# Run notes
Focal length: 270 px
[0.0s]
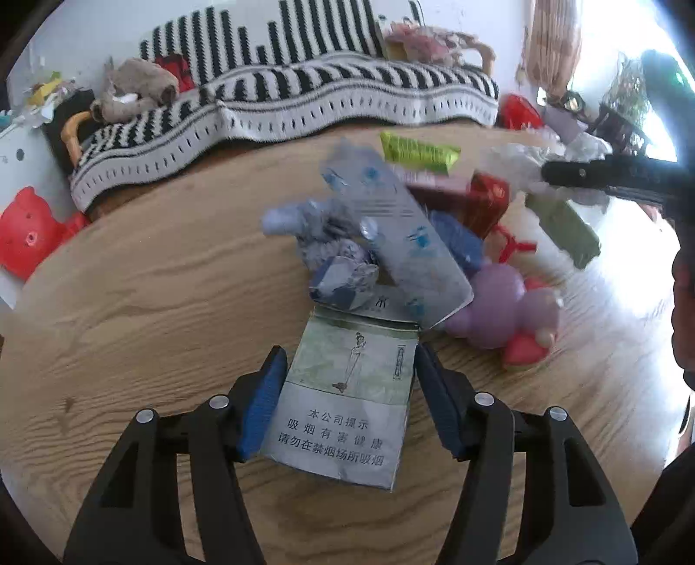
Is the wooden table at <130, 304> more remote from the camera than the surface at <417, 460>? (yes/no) yes
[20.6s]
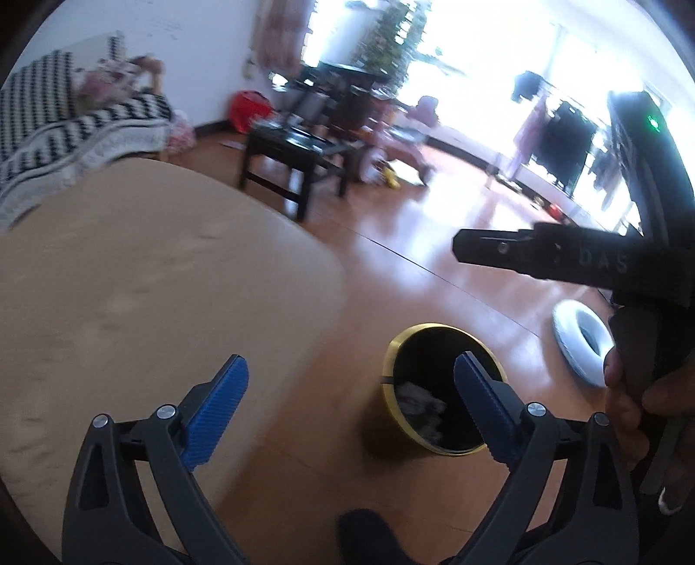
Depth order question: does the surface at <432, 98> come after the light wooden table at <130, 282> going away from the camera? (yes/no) yes
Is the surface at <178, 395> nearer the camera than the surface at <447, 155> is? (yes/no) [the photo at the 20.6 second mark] yes
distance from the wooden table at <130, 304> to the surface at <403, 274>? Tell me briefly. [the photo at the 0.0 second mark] 210 millimetres
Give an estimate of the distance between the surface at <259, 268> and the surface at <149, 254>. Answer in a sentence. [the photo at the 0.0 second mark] I get 125 millimetres.
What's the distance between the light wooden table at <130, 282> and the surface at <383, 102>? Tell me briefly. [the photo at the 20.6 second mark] Estimated: 1368 millimetres.
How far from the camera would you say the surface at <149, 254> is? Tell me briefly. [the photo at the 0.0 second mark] 199 millimetres, roughly.
